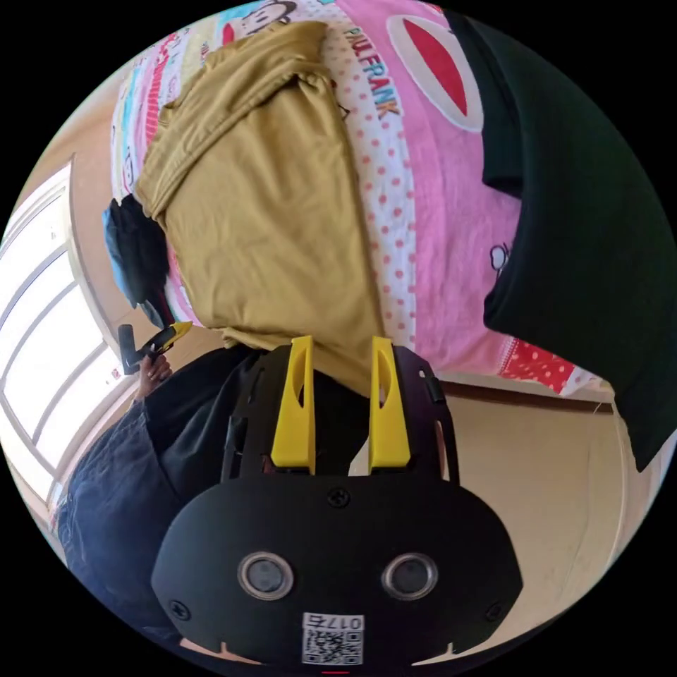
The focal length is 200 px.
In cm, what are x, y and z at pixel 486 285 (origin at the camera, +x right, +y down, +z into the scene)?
(12.9, -5.3, 13.9)

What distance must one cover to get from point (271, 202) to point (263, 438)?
0.743ft

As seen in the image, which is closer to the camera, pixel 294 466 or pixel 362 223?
pixel 294 466

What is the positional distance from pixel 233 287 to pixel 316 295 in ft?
0.493

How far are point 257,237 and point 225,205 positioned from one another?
77 millimetres

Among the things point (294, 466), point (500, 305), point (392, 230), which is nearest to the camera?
point (294, 466)

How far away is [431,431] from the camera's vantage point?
0.067 meters

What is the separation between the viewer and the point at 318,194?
15.9 cm

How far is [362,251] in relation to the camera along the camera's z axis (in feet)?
0.572

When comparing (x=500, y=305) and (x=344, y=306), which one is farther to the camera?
(x=344, y=306)

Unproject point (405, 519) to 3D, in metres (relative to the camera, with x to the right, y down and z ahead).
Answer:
(0.018, 0.046, 0.039)

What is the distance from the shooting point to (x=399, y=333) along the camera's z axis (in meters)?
0.216

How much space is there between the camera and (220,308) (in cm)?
31.3

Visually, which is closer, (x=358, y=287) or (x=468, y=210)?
(x=468, y=210)

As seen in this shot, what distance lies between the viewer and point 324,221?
17.2 cm

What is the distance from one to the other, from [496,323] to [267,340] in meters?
0.270

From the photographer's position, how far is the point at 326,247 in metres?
0.186

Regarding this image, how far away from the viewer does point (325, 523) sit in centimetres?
3.9

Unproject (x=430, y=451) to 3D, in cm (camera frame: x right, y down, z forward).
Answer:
(3.3, 3.8, 6.0)

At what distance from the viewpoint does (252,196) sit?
0.581 ft

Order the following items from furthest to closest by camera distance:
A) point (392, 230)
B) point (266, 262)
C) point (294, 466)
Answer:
1. point (266, 262)
2. point (392, 230)
3. point (294, 466)

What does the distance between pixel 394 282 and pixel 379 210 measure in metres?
0.070

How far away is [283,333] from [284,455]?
0.737 feet
